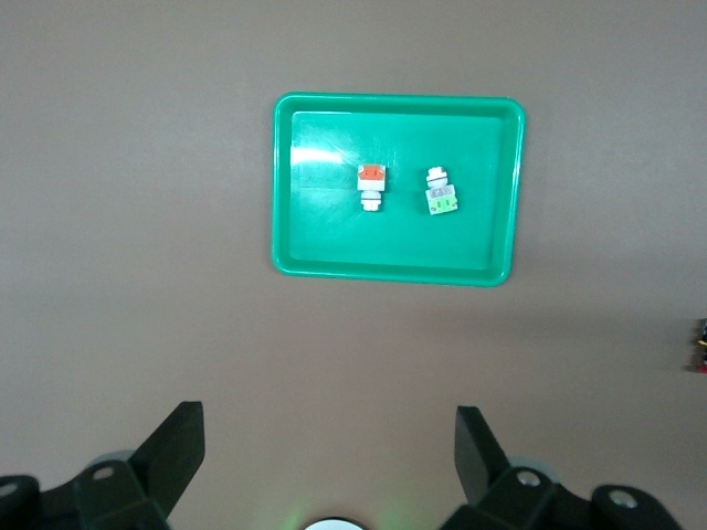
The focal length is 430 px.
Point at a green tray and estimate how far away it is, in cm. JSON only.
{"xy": [327, 133], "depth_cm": 60.2}
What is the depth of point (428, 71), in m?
0.578
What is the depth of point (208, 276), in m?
0.652
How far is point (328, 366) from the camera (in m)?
0.663
